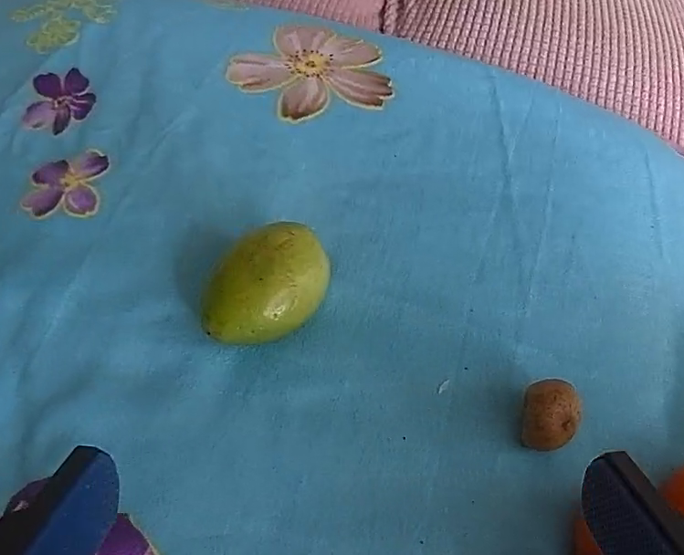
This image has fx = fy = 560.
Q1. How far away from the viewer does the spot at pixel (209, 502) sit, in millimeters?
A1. Close to 171mm.

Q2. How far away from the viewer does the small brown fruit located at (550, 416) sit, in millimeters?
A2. Close to 185mm.

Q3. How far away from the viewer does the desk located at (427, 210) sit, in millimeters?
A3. Close to 248mm.

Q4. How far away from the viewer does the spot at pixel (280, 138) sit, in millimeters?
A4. Close to 262mm.

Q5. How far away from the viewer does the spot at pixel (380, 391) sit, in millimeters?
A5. Close to 201mm.

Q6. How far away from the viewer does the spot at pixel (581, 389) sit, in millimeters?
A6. Close to 209mm.

